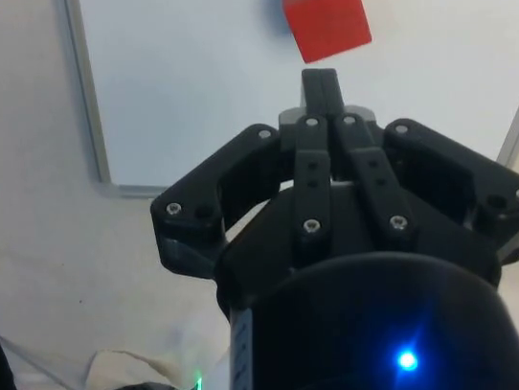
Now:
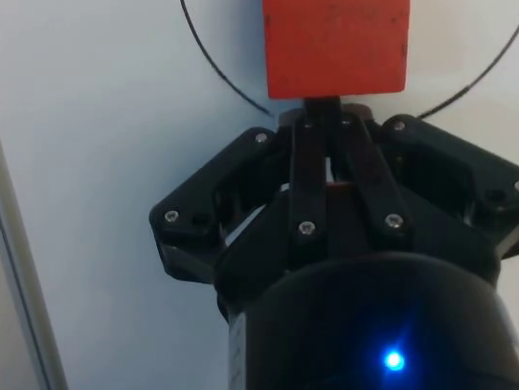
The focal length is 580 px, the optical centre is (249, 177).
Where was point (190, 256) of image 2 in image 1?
moved
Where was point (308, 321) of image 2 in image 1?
on the gripper
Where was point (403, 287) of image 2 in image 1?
on the gripper
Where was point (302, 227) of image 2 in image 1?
moved
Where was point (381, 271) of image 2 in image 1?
on the gripper
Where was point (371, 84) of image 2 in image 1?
out of view
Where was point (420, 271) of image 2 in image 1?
on the gripper
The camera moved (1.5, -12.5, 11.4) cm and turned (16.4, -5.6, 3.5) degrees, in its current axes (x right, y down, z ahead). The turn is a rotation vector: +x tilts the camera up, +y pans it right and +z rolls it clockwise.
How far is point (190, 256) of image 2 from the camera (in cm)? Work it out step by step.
In image 1: it moved, so can't triangulate
Depth by eye ≈ 15.8 cm
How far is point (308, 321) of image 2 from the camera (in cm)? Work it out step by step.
In image 1: it moves with the camera, so can't triangulate
Depth by eye ≈ 11.1 cm
